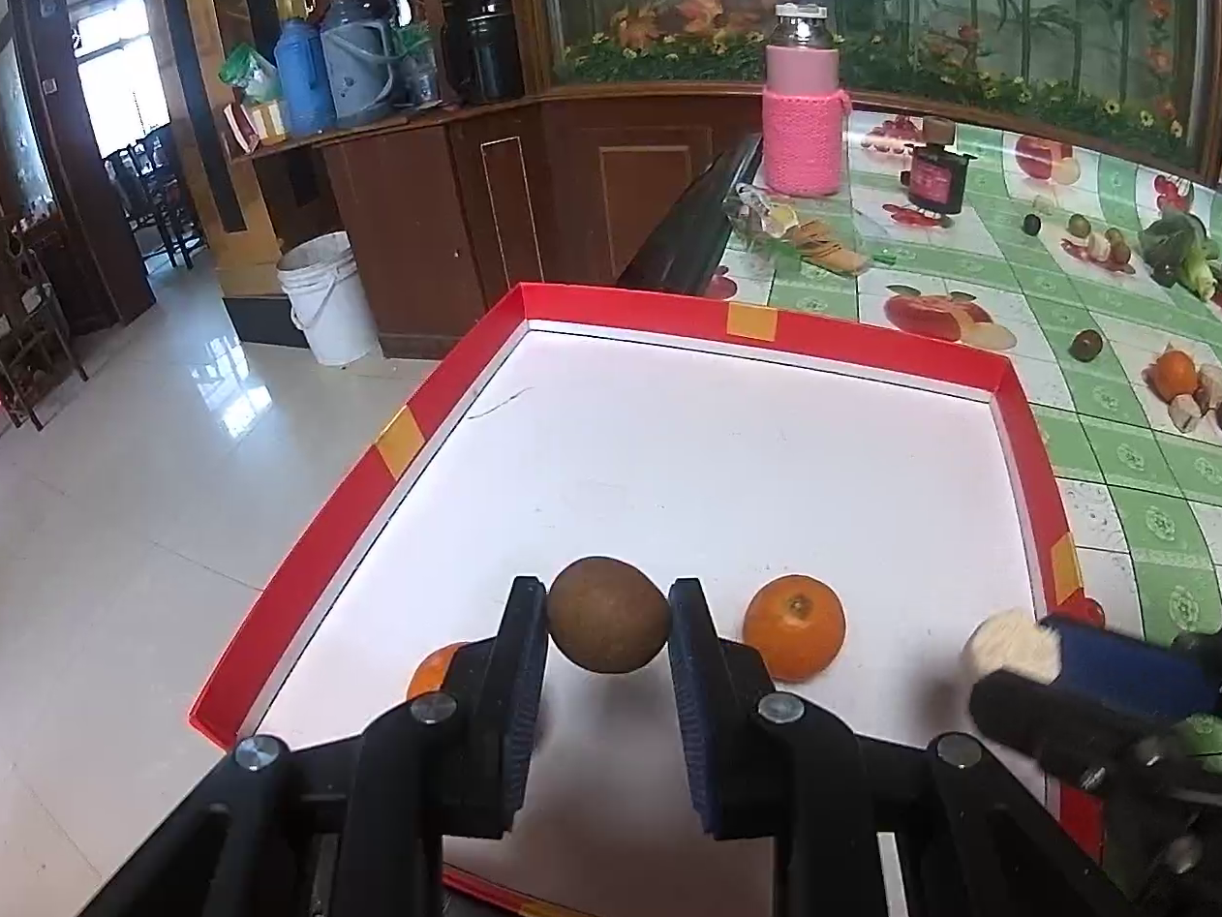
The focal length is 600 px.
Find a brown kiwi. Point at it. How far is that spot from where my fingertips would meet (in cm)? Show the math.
Where the fingertips would meet: pixel (606, 595), depth ≈ 13.1 cm
Brown kiwi: pixel (610, 622), depth ≈ 10.7 cm
Ahead = object depth - fingertip depth = 10.7 - 13.1 = -2.4 cm
Right of the fingertips ≈ 0.1 cm
Down from the fingertips ≈ -0.1 cm
Distance = √(ahead² + right² + down²) = √((-2.4)² + 0.1² + (-0.1)²) = 2.4 cm
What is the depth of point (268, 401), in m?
1.702
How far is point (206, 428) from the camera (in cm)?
162.9
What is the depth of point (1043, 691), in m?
0.093
